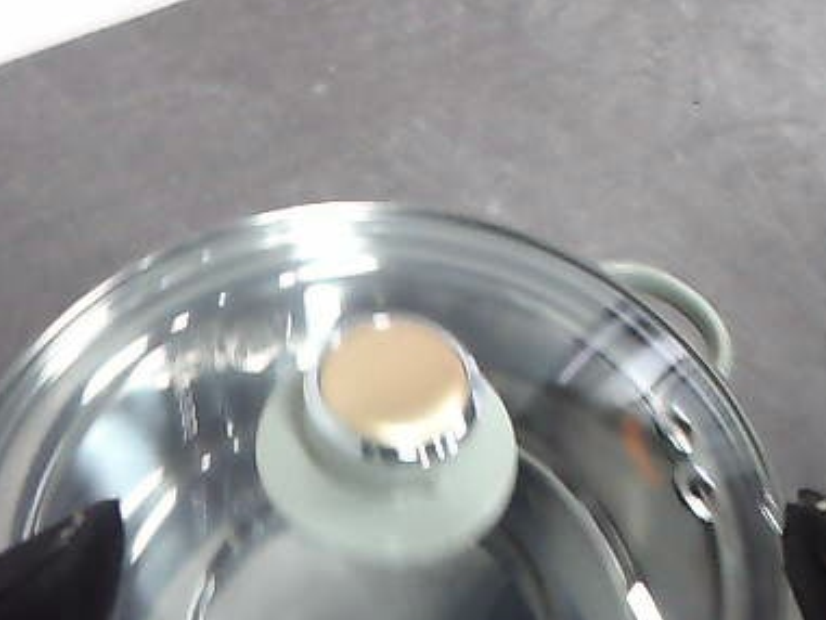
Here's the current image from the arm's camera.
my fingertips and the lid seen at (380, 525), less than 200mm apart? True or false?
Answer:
true
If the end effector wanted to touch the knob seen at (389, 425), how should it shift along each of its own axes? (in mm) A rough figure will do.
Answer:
You'd move 17mm left, 37mm down and 106mm forward.
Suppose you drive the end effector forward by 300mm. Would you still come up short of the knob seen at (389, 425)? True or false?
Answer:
false
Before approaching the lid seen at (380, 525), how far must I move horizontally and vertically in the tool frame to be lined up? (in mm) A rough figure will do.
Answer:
It's 20mm left and 65mm down.
